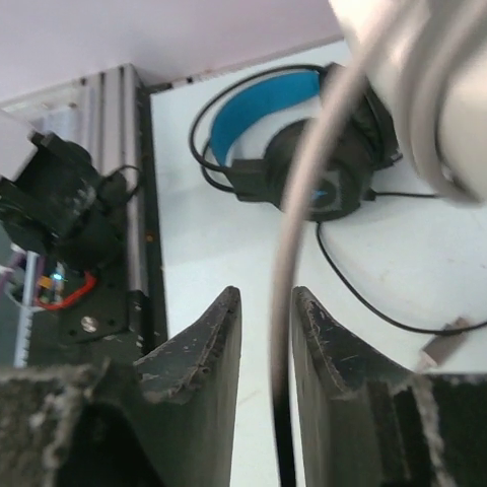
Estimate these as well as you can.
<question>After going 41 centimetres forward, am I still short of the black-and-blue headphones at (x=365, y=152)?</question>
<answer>no</answer>
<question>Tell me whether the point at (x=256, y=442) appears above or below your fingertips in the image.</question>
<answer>below</answer>
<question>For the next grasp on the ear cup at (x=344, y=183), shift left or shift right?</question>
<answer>right</answer>
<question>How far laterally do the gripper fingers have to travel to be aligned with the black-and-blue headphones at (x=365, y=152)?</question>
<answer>8.6 centimetres to the right</answer>
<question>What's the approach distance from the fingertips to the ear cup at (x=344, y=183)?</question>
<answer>~19.6 centimetres</answer>
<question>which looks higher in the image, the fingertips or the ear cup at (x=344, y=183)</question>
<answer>the ear cup at (x=344, y=183)</answer>
